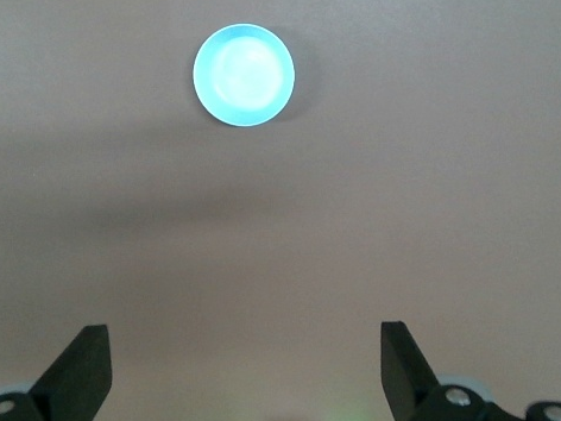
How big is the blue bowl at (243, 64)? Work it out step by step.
Actual size ≈ 12.2 cm
Edge pixels: (244, 24), (244, 125)
Size in pixels = 125 - 24 = 101 px
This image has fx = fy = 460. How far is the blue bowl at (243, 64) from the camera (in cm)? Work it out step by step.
Distance = focal length · actual size / size in pixels = 460 · 12.2 / 101 = 55.6 cm
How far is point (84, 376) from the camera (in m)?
0.13
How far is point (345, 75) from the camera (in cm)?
58.4
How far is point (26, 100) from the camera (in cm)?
60.4
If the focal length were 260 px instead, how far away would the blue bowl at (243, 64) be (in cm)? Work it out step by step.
Distance = focal length · actual size / size in pixels = 260 · 12.2 / 101 = 31.4 cm
